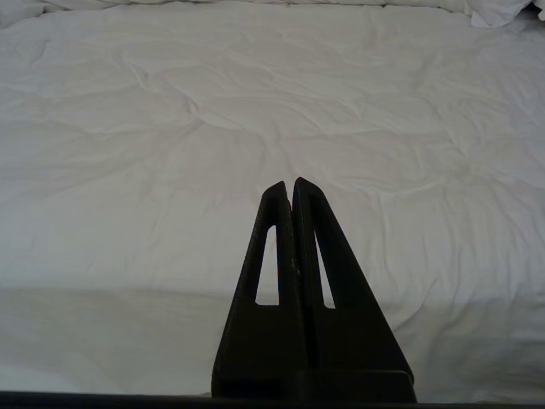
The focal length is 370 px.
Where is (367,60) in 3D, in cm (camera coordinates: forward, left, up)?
(86.0, -21.9, 33.3)

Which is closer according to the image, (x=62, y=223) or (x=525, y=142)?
(x=62, y=223)

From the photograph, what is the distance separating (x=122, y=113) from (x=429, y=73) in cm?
64.5

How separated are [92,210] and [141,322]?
166 mm

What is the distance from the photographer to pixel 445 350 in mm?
470

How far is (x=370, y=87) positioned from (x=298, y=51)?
0.802ft

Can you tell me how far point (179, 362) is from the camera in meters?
0.495

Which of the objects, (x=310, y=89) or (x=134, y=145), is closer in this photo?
(x=134, y=145)

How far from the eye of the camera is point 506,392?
0.523 meters

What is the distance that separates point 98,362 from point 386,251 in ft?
1.372

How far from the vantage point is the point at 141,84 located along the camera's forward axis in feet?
2.535

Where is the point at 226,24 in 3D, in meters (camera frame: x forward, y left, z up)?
(1.062, 0.136, 0.524)

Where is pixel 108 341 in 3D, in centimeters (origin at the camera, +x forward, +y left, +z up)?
(47.7, 22.0, -18.4)

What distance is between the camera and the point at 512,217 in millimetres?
479

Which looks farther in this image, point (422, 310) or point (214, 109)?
point (214, 109)

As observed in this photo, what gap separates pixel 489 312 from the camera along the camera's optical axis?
1.433ft

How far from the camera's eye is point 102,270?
434 millimetres

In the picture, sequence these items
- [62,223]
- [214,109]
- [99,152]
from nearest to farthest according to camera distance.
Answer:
[62,223]
[99,152]
[214,109]

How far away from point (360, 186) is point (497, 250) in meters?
0.187

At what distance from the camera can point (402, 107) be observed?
0.694 m

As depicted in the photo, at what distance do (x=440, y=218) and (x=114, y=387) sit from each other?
0.511m

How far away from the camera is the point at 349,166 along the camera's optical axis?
1.837ft

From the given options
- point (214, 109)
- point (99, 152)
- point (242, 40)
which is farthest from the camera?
point (242, 40)
